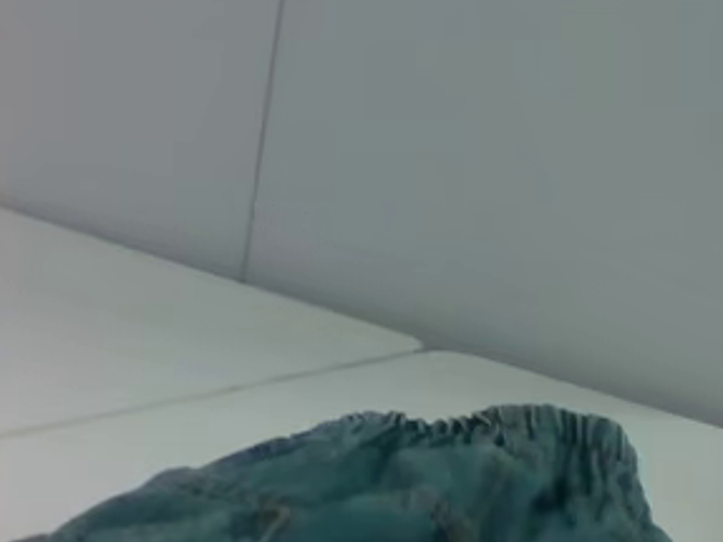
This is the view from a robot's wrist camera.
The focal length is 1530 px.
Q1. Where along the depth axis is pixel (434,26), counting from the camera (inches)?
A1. 41in

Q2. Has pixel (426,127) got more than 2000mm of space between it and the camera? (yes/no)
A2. no

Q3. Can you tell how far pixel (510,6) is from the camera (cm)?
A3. 102cm

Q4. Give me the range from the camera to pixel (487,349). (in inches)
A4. 41in

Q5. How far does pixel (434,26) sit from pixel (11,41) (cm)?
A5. 38cm

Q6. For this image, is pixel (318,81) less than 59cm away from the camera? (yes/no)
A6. no

